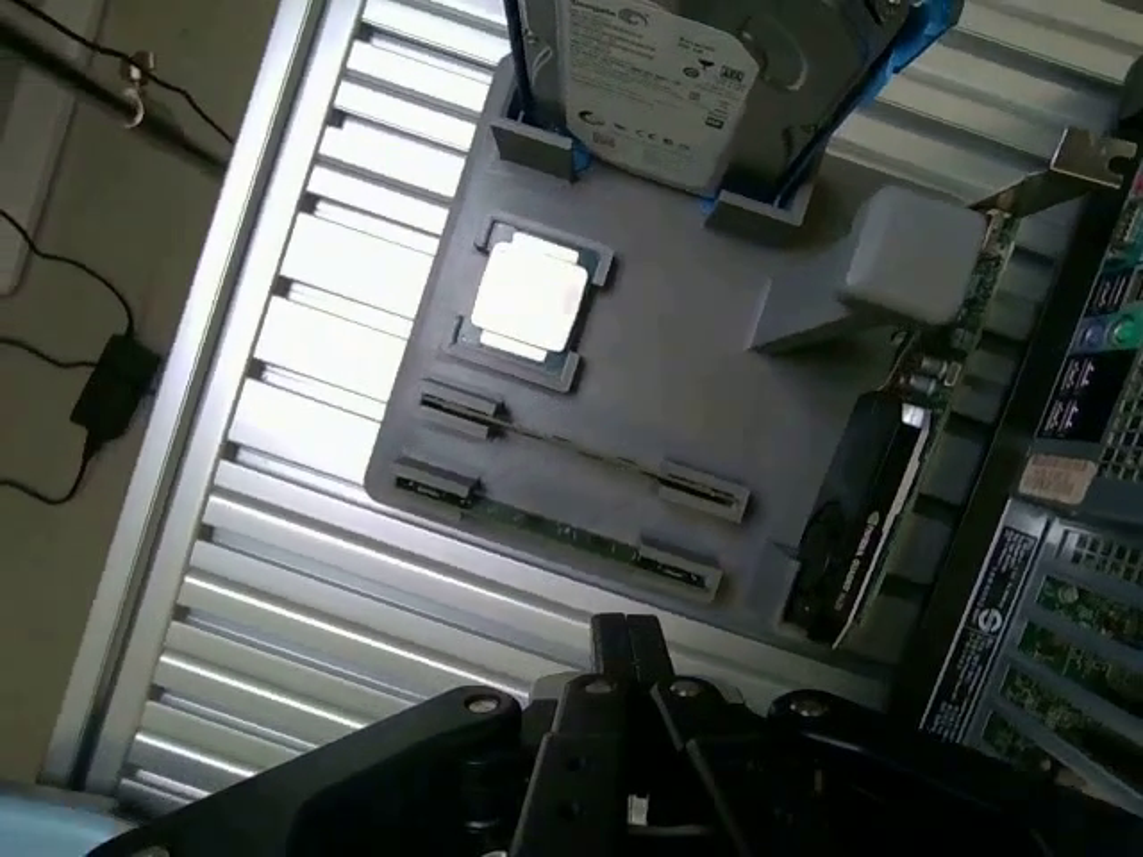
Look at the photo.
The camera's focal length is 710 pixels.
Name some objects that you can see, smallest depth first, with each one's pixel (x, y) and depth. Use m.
gray plastic block: [908, 256]; 0.169 m
silver hard drive: [699, 97]; 0.221 m
black graphics card: [870, 475]; 0.242 m
gray plastic block: [738, 215]; 0.278 m
gray plastic block: [529, 147]; 0.281 m
gray plastic block: [433, 391]; 0.289 m
gray plastic block: [733, 511]; 0.289 m
gray plastic block: [442, 479]; 0.292 m
gray plastic block: [658, 550]; 0.294 m
gray plastic block: [597, 257]; 0.298 m
gray plastic block: [559, 374]; 0.301 m
black power adapter: [124, 374]; 1.221 m

